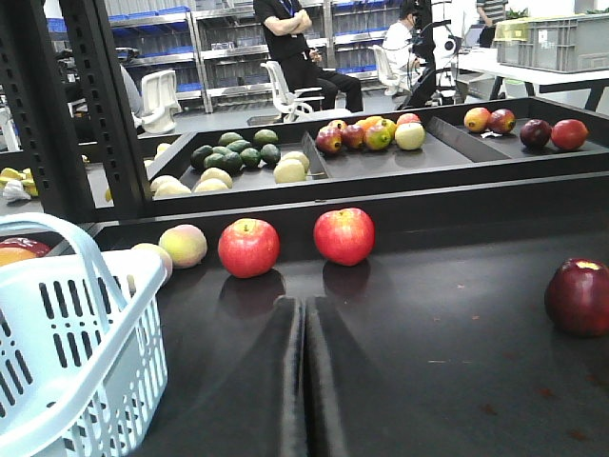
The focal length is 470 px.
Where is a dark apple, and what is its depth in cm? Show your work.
Location: (576, 300)
Edge pixels: (576, 258), (576, 335)
Span in pixels = 335 - 258 = 77 px
Actual span ~ 8.3 cm
Depth = focal length * actual span / span in pixels = 470 * 8.3 / 77 = 50.7 cm
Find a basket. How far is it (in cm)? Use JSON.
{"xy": [102, 356], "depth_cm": 34.2}
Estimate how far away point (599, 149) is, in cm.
116.2
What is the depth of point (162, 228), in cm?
84.8
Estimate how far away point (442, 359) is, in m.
0.52
